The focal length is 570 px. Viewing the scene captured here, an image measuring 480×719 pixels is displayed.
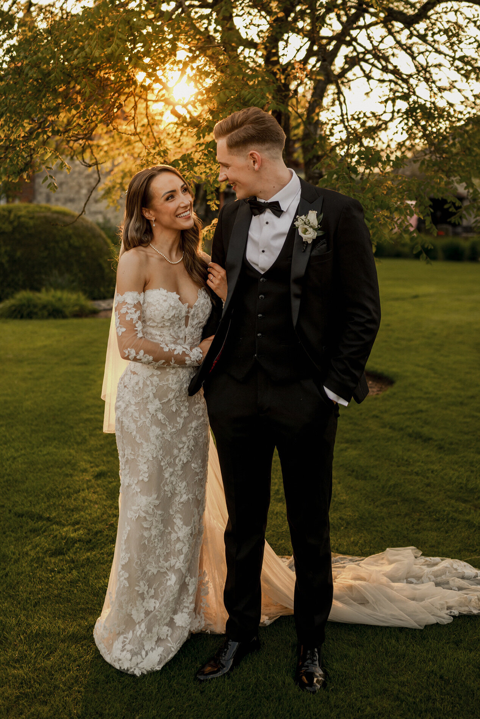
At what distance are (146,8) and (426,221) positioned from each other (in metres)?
2.62

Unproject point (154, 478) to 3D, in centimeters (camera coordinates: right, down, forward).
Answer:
(-44, 61, 291)

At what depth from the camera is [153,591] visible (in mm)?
2959

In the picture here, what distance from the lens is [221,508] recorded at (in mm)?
3357

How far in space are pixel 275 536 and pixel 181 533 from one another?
1.37 meters

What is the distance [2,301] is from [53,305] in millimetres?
1438

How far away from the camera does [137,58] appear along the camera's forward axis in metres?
3.90

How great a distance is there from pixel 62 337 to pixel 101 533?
21.4 ft

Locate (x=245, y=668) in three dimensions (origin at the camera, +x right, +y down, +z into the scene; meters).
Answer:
(0.03, 1.57, 2.89)

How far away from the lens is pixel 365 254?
2.47 m

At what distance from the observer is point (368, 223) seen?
447 centimetres

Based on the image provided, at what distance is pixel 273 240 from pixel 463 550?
109 inches

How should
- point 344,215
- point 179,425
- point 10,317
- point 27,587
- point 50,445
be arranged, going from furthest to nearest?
point 10,317 → point 50,445 → point 27,587 → point 179,425 → point 344,215

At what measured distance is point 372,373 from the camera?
8.36 metres

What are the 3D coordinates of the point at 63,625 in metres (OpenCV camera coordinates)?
(-0.99, 1.50, 3.20)

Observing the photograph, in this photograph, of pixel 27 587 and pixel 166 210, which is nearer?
pixel 166 210

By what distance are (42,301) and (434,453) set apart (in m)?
8.78

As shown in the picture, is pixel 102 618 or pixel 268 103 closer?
pixel 102 618

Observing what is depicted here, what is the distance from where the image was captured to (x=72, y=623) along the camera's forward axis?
321 centimetres

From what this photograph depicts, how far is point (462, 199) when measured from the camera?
105ft

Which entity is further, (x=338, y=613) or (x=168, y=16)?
(x=168, y=16)

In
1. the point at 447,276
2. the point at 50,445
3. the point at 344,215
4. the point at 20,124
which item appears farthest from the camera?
the point at 447,276

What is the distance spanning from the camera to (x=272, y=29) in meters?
4.68
